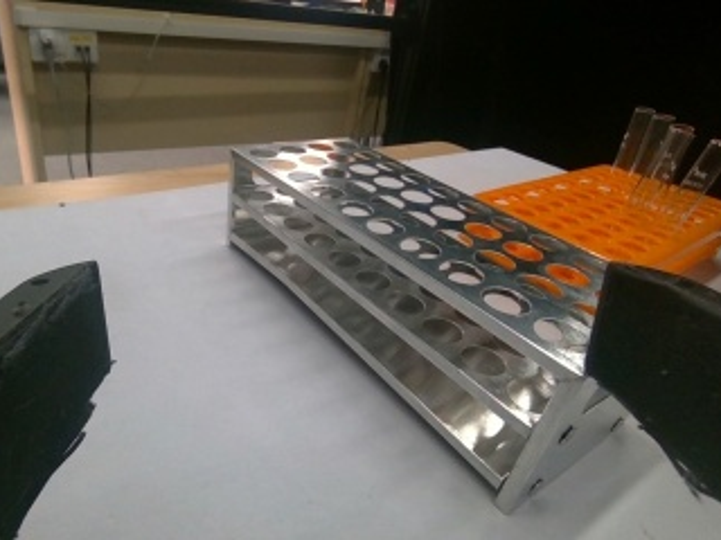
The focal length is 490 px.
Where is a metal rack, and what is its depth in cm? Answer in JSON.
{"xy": [449, 291], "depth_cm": 19.5}
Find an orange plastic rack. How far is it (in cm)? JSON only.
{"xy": [571, 203], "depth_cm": 38.6}
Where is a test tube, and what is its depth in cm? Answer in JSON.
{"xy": [645, 113], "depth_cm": 39.9}
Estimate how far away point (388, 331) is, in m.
0.264
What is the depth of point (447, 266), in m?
0.210
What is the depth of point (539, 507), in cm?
19.8
